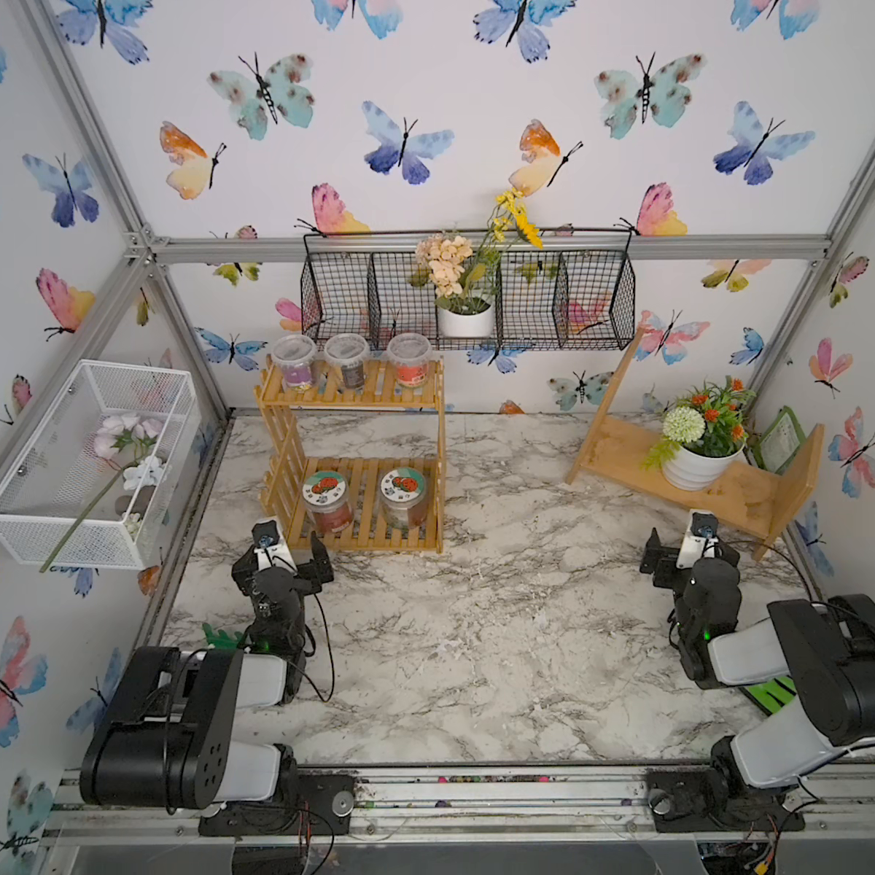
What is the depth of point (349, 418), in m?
1.231
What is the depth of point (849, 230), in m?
0.916
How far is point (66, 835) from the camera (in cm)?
73.4
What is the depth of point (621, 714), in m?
0.835
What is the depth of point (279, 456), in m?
0.970
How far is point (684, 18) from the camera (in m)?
0.737
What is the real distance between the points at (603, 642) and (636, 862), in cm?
29.4
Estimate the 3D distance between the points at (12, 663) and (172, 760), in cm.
44.4
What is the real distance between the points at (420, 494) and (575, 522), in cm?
31.0
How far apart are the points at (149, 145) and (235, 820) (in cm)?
99.1
